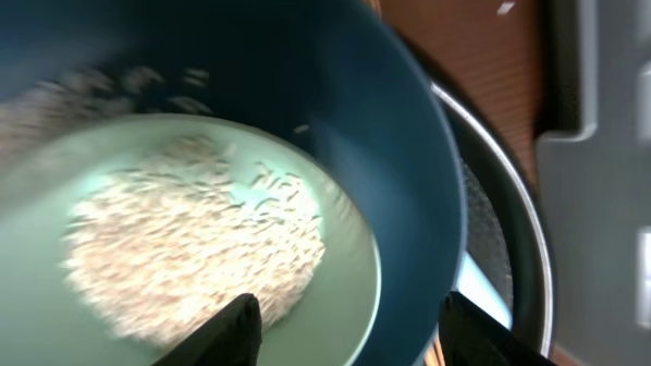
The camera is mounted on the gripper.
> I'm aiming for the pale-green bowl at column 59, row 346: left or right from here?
Left
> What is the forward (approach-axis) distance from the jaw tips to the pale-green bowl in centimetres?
About 1.9 cm
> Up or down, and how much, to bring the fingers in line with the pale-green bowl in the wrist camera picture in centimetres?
3.8 cm down
